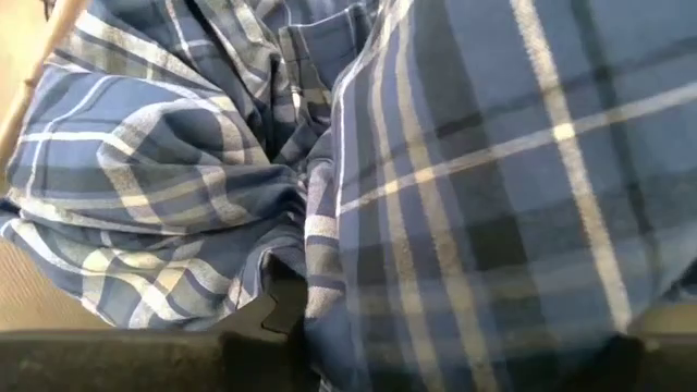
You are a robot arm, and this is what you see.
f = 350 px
the spot at pixel x=526, y=369 to the spot at pixel x=597, y=344 dist (inches): 0.5
depth of the spot at pixel x=211, y=357 (inches): 1.4
the spot at pixel x=211, y=357 to the spot at pixel x=27, y=367 dist (inches): 0.7
depth to the spot at pixel x=597, y=344 (inches): 1.8
viewer distance to the spot at pixel x=526, y=369 (inches): 2.2
camera range to the spot at pixel x=511, y=278 (inches): 2.2
the spot at pixel x=586, y=369 camera depth (inches): 1.8
distance camera to the spot at pixel x=532, y=303 (inches): 2.1
